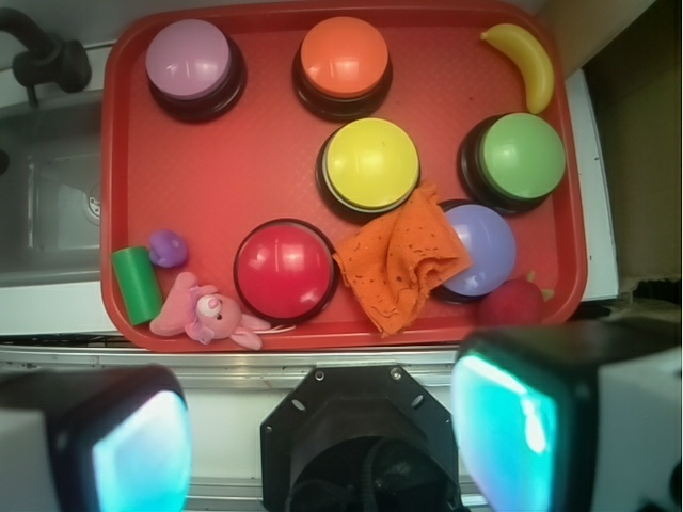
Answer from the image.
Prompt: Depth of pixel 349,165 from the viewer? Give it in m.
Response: about 0.283 m

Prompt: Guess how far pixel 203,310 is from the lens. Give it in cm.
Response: about 26.6 cm

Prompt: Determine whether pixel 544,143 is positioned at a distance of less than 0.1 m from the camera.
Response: nope

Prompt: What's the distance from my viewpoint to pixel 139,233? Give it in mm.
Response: about 303 mm

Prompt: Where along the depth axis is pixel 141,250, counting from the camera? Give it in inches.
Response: about 10.6 in

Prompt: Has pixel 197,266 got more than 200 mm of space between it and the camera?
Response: yep

